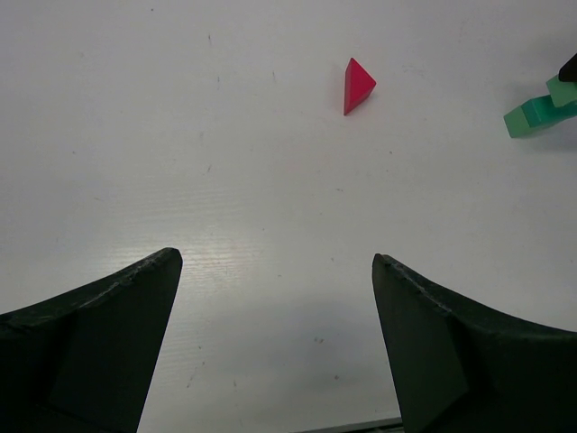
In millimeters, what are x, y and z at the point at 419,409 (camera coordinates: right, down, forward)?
(36, 52, 95)

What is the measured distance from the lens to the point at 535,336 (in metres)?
0.061

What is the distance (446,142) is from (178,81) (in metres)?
0.317

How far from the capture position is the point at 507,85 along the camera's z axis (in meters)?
0.441

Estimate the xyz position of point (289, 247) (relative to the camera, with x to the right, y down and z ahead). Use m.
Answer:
(0.001, 0.029, 0.373)

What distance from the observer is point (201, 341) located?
1.135ft

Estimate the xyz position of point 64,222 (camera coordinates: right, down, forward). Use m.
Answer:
(-0.225, 0.002, 0.352)

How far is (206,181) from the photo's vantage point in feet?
1.233

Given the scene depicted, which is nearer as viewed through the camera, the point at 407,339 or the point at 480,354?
the point at 480,354

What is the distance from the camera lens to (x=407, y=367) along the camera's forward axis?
10.5cm

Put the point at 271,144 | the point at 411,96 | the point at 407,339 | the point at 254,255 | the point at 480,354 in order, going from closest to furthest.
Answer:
the point at 480,354
the point at 407,339
the point at 254,255
the point at 271,144
the point at 411,96

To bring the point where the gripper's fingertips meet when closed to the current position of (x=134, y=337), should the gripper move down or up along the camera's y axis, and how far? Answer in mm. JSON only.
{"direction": "down", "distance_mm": 20}

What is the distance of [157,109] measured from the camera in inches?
15.14

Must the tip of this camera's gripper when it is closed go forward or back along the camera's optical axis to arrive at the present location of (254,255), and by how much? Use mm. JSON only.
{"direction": "forward", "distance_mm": 218}

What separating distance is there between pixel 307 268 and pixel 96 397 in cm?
29.2

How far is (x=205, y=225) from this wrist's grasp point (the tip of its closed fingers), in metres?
0.232

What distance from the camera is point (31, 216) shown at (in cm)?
34.9

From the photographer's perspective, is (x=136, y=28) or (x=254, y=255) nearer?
(x=254, y=255)

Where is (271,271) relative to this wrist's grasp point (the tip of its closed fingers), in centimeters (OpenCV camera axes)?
(-1.1, 3.6, 21.7)

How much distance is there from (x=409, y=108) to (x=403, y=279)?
36.1 cm

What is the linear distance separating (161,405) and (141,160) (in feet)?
0.802

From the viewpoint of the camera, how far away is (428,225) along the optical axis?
39.5 centimetres

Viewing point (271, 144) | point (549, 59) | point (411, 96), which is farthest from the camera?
point (549, 59)

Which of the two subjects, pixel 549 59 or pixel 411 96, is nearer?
pixel 411 96

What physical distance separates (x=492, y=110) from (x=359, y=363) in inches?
13.43

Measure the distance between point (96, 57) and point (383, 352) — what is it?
44.4 centimetres

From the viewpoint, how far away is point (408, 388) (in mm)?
104
